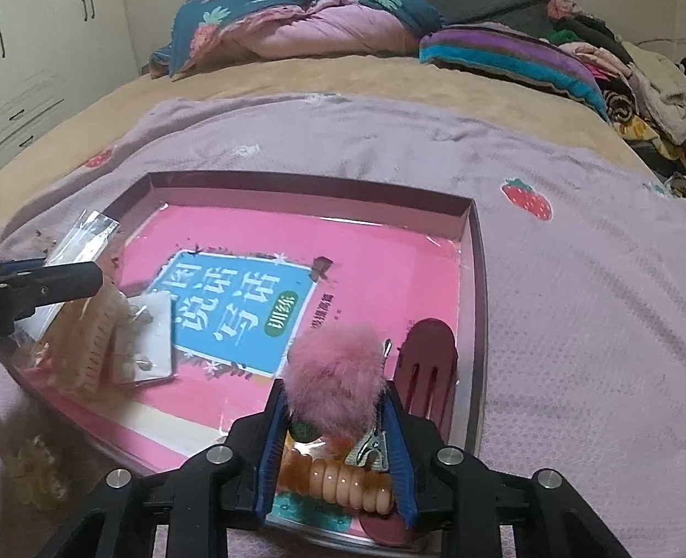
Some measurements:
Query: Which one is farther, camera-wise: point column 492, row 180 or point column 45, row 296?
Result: point column 492, row 180
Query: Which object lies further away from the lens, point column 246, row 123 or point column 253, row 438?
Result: point column 246, row 123
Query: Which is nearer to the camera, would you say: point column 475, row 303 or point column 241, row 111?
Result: point column 475, row 303
